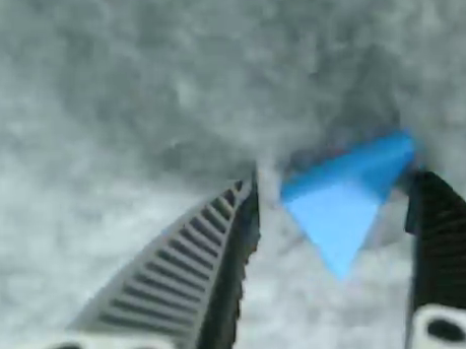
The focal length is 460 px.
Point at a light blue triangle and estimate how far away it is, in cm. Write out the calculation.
Pixel: (342, 205)
Edges: (306, 234), (413, 156)
Size in pixels = √((413 - 306)² + (234 - 156)²) = 132 px
Physical size ≈ 3.5 cm
Distance = focal length × physical size / size in pixels = 460 × 3.5 / 132 = 12.2 cm
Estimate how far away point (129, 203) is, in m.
0.124
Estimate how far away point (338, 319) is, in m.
0.154
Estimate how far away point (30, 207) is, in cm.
12.1
